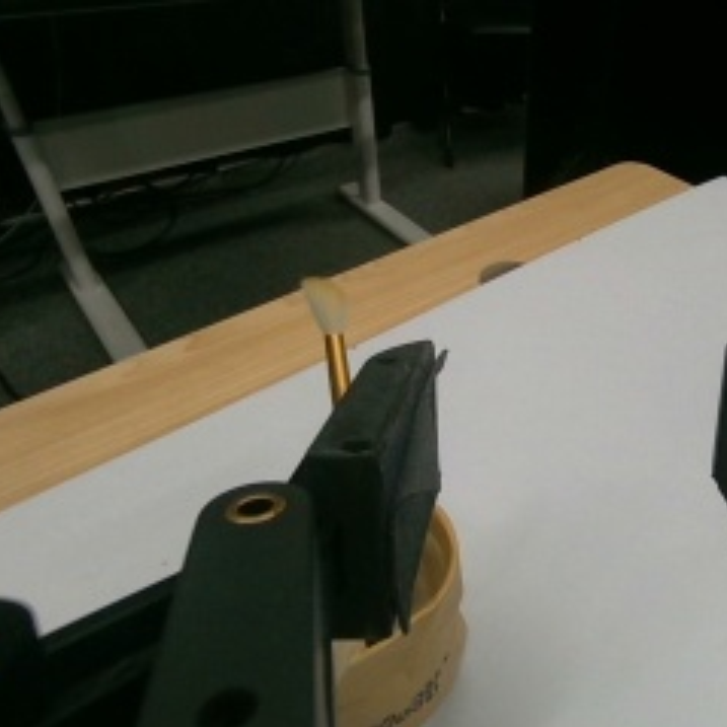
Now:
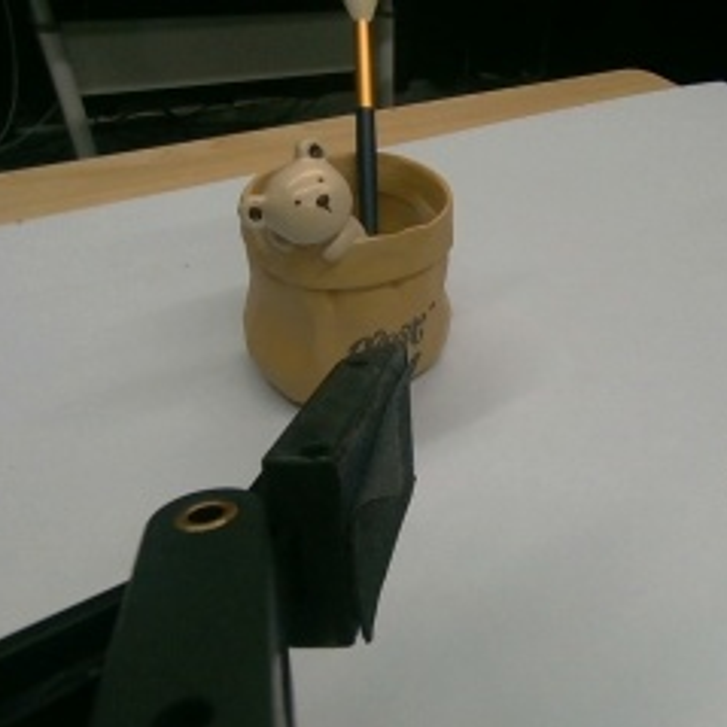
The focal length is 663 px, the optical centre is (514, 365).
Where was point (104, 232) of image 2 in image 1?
[73, 525]
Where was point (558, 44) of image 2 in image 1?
[539, 87]
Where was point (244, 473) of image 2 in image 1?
out of view
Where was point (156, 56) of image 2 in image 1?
[133, 143]
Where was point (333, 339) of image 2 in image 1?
out of view
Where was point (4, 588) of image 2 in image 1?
out of view
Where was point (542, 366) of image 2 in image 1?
[579, 659]
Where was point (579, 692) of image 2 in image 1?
out of view
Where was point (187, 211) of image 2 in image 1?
[163, 474]
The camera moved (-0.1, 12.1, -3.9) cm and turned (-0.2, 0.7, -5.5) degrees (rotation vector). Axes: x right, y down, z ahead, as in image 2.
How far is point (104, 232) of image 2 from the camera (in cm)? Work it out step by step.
Match in image 1: (73, 525)
Lens distortion: small
With the camera's turn undone = (73, 525) rotated by (0.2, -0.7, 5.5) degrees = (48, 480)
Parallax in y = 480 − 232 = 248 px
Pixels from centre = 480 − 365 = 115 px
Depth = (focal length × move down − pixels from centre × move ahead) ÷ parallax = (663 × 12.1 − 115 × (-3.9)) ÷ 248 = (8022.3 − (-448.5)) ÷ 248 = 8470.8 ÷ 248 = 34.2 cm
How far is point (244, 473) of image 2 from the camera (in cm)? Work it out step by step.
Match in image 1: out of view, so can't triangulate
Estimated depth ≈ 24.1 cm
